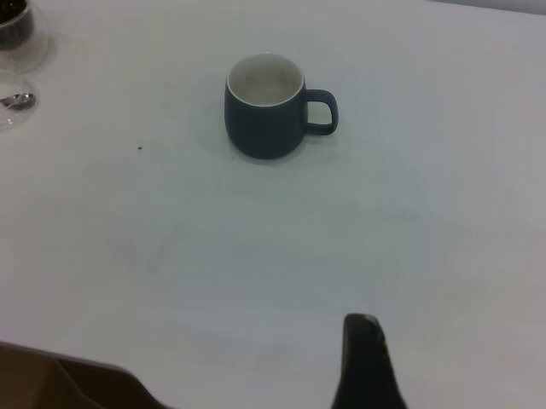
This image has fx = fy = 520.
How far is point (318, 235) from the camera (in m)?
0.539
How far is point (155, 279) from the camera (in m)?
0.518
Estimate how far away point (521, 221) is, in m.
0.543
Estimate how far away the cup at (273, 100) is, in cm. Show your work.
Physical span ≈ 11.1 cm
Opposite edges: (252, 56), (295, 146)
Span in the image = √((295 − 252)² + (146 − 56)²) = 100 px
Distance from the camera = focal length × physical span / span in the image = 520 × 11.1 / 100 = 57.7 cm
